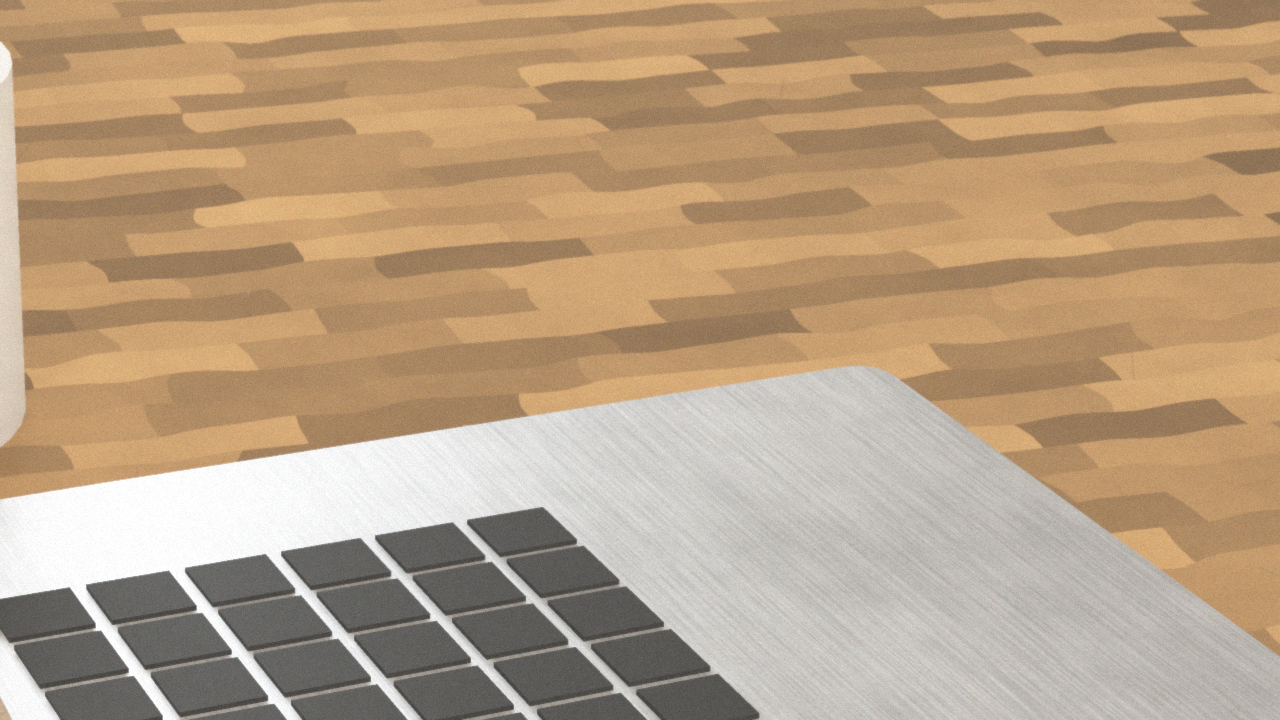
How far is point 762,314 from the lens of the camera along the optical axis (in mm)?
816

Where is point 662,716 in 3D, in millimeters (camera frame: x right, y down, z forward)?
(4, 61, 604)

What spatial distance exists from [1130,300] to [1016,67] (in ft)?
0.601

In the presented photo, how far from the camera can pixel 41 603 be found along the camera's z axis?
637 mm

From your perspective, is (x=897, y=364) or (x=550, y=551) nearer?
(x=550, y=551)

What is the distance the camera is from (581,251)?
0.852m

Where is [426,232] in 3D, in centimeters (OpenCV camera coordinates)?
(-5.2, -3.1, 86.1)

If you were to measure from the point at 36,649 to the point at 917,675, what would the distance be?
0.156 meters

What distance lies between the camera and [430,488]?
2.268 feet

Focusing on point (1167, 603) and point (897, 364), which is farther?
point (897, 364)

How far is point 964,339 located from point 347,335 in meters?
0.141

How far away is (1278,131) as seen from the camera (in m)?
0.954

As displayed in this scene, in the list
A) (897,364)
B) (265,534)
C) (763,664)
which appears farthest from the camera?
(897,364)

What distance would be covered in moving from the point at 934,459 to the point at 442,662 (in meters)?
0.136

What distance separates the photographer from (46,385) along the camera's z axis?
764mm

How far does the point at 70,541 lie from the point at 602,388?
150 millimetres

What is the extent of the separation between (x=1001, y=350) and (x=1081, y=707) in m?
0.197

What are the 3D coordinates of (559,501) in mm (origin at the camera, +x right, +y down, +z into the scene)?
(-16, 28, 687)

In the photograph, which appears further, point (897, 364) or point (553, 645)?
point (897, 364)

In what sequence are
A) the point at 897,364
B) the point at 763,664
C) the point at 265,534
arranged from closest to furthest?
the point at 763,664 < the point at 265,534 < the point at 897,364

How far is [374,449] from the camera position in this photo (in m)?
0.708

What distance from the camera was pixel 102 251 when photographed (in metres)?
0.842

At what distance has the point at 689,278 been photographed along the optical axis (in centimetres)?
83.7
